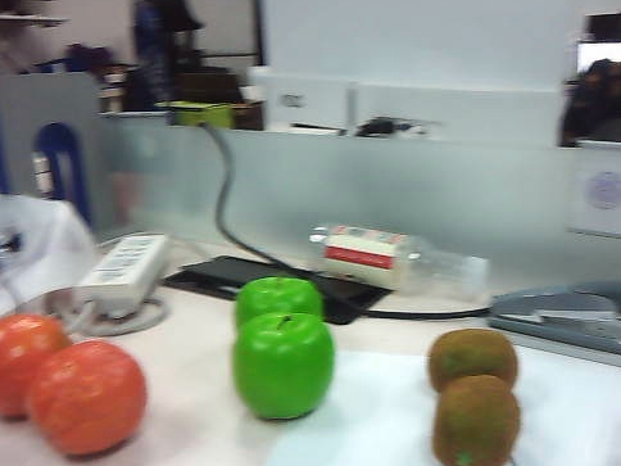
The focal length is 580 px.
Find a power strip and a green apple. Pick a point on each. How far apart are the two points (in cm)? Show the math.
Power strip: pixel (118, 285), depth ≈ 59.1 cm
Green apple: pixel (284, 351), depth ≈ 41.1 cm
Gap in the image plane ≈ 19.7 cm
Depth gap = 59.1 - 41.1 = 18.0 cm
Total distance = √(gap in the image plane² + depth gap²) = √(19.7² + 18.0²) = 26.7 cm
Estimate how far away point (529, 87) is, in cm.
69.6
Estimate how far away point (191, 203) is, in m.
0.849
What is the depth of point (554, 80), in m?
0.675
